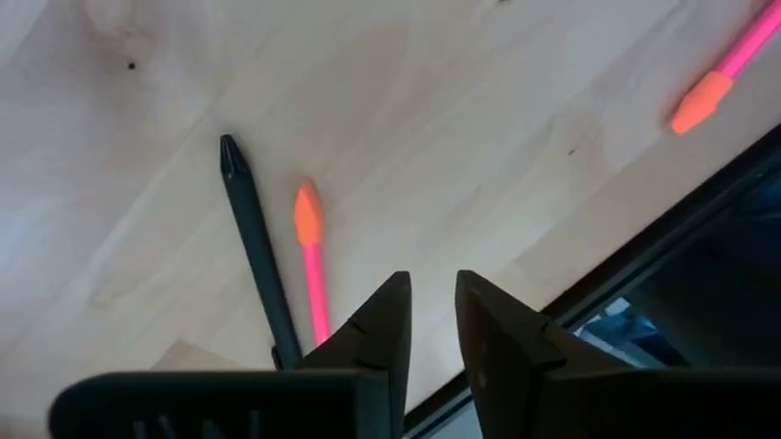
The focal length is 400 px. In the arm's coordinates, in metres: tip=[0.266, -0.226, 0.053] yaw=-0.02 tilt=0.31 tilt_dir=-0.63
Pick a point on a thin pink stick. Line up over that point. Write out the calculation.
Thin pink stick: at (313, 260)
Where the gripper would land: (379, 195)
Error right in the picture: about -0.029 m
Error up in the picture: about -0.026 m
Picture right, in the arm's axes = (cos(yaw), sin(yaw)) = (cos(-0.02), sin(-0.02)) = (1.000, -0.020)
Picture up, in the arm's axes = (-sin(yaw), cos(yaw)) = (0.020, 1.000)
Move = error right * picture right + error up * picture up = -0.029 * (1.000, -0.020) + (-0.026) * (0.020, 1.000) = (-0.030, -0.025) m
New position = tip + move = (0.266, -0.226) + (-0.030, -0.025) = (0.236, -0.251) m
Length of the move = sqrt((-0.030)^2 + (-0.025)^2) = 0.039 m
Already lined up (within 0.02 m)? 0.039 >= 0.02, so no
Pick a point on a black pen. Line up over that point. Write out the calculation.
Black pen: at (237, 174)
Where the gripper would land: (379, 195)
Error right in the picture: about -0.051 m
Error up in the picture: about 0.018 m
Picture right, in the arm's axes = (cos(yaw), sin(yaw)) = (cos(-0.02), sin(-0.02)) = (1.000, -0.020)
Picture up, in the arm's axes = (-sin(yaw), cos(yaw)) = (0.020, 1.000)
Move = error right * picture right + error up * picture up = -0.051 * (1.000, -0.020) + 0.018 * (0.020, 1.000) = (-0.051, 0.019) m
New position = tip + move = (0.266, -0.226) + (-0.051, 0.019) = (0.215, -0.207) m
Length of the move = sqrt((-0.051)^2 + 0.019^2) = 0.054 m
Already lined up (within 0.02 m)? 0.054 >= 0.02, so no
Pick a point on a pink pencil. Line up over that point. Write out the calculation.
Pink pencil: at (701, 101)
Where the gripper would land: (379, 195)
Error right in the picture: about 0.138 m
Error up in the picture: about 0.033 m
Picture right, in the arm's axes = (cos(yaw), sin(yaw)) = (cos(-0.02), sin(-0.02)) = (1.000, -0.020)
Picture up, in the arm's axes = (-sin(yaw), cos(yaw)) = (0.020, 1.000)
Move = error right * picture right + error up * picture up = 0.138 * (1.000, -0.020) + 0.033 * (0.020, 1.000) = (0.139, 0.030) m
New position = tip + move = (0.266, -0.226) + (0.139, 0.030) = (0.405, -0.196) m
Length of the move = sqrt(0.139^2 + 0.030^2) = 0.142 m
Already lined up (within 0.02 m)? 0.142 >= 0.02, so no
